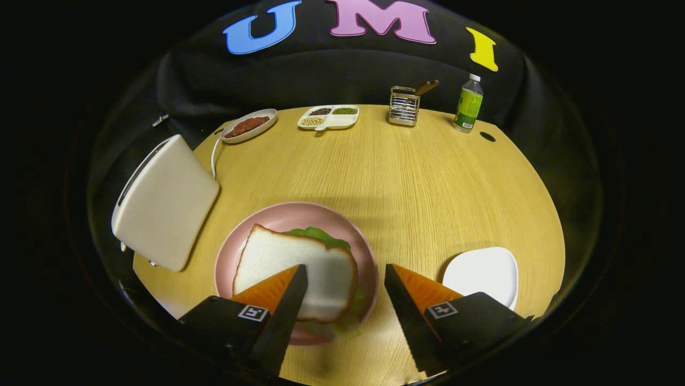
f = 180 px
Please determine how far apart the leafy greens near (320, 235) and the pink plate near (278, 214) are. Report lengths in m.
About 0.068m.
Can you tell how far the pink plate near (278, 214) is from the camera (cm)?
Its depth is about 22.1cm.
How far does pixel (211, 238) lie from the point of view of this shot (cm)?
Close to 22.5cm.
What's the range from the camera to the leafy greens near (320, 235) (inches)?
8.1in from the camera.
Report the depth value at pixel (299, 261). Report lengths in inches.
6.6in from the camera.
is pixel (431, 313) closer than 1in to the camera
No.
